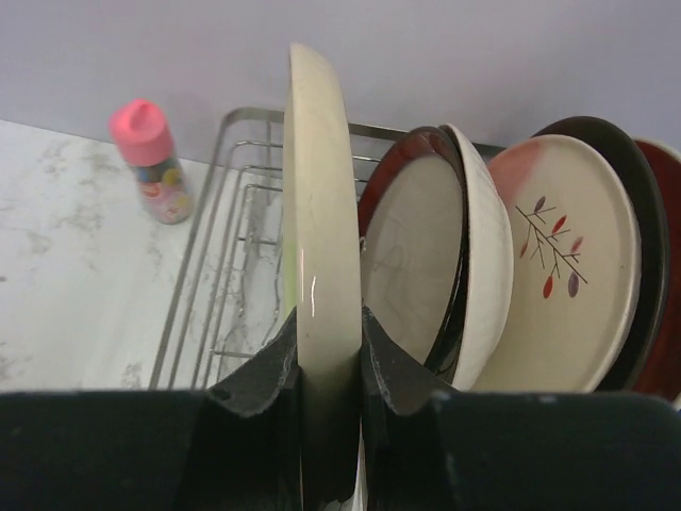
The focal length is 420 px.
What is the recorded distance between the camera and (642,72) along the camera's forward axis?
28.5 cm

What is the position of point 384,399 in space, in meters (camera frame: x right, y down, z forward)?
(0.008, 0.024, 0.069)

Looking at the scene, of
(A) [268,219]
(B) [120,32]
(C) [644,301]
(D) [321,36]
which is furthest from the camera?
(A) [268,219]

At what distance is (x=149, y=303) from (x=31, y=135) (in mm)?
242

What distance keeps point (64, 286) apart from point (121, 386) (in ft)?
0.362

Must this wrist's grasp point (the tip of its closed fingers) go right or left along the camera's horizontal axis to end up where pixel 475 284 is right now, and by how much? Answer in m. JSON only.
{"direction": "right", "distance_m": 0.068}

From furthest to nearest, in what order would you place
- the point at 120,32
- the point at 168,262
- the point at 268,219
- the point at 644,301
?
the point at 268,219, the point at 168,262, the point at 120,32, the point at 644,301

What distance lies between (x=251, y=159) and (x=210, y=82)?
87mm

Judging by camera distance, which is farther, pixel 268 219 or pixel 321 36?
pixel 268 219

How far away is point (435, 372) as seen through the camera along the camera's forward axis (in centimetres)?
21.8

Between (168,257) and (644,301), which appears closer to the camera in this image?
(644,301)

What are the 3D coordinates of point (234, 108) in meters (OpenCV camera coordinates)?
(-0.095, -0.136, 0.381)

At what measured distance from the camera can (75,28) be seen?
1.080 ft

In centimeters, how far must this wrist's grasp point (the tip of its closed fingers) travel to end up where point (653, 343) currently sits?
16.3

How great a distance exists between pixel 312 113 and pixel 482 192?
136 millimetres

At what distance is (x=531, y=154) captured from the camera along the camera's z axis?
0.994 ft

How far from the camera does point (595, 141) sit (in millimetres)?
250

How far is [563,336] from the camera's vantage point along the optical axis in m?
0.240

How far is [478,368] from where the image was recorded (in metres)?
0.226

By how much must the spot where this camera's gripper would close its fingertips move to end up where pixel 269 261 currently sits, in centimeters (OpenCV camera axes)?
(-6.6, -1.6, 26.5)

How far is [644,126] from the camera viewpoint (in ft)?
1.066

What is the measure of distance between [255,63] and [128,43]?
0.106 meters

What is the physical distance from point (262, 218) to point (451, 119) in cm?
20.7

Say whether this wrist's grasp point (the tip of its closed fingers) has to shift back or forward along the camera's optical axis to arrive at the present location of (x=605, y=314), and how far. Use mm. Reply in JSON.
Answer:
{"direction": "forward", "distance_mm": 71}

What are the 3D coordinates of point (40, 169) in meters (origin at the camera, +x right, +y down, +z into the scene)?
(-0.307, -0.089, 0.425)

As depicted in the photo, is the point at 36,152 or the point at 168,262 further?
the point at 36,152

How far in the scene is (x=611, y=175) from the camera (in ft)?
0.756
